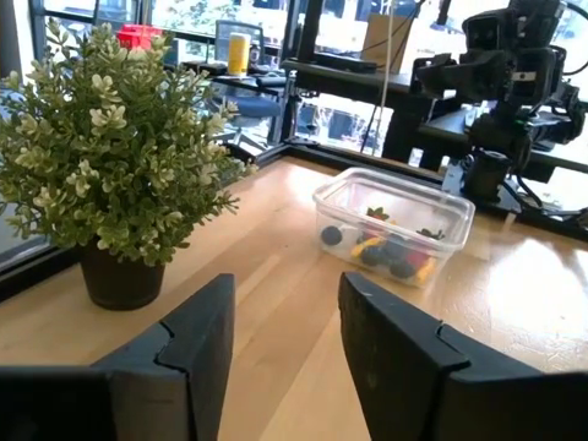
> How far forward must the end effector still travel before its fingertips come level with the tupperware (centimetres)? Leave out the unit.
29.6
> How far do I shift left or right to line up with the tupperware (centimetres)?
right: 13.8
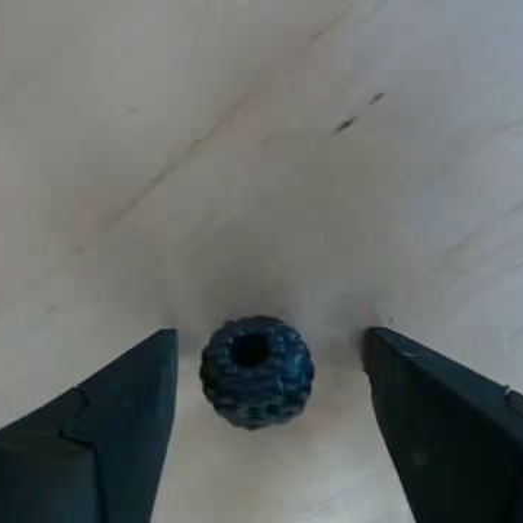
> How far do I shift left or right to line up with the dark berry-like ball (centimetres)?
left: 0.2
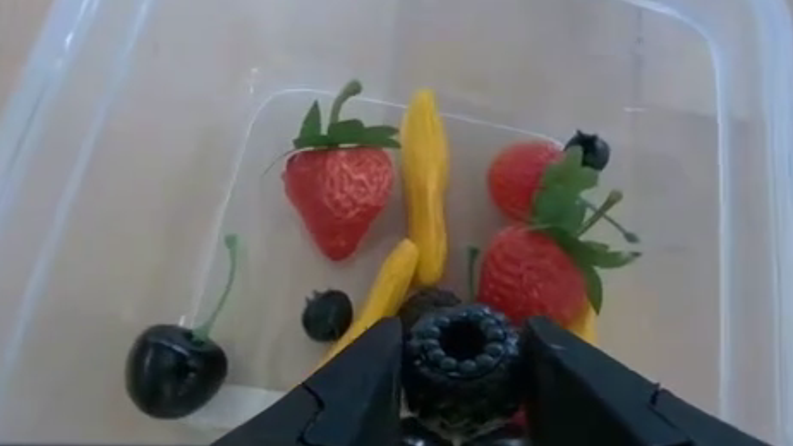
> How far do I shift left or right to line up with the dark cherry at (175, 367) (centimetres)?
left: 7.2
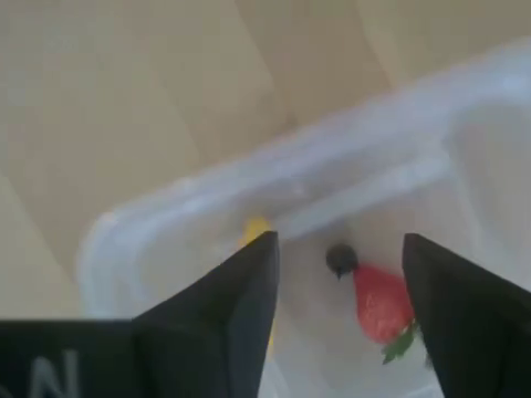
> How far do I shift left or right to line up with the red strawberry (centimetres)?
right: 2.4
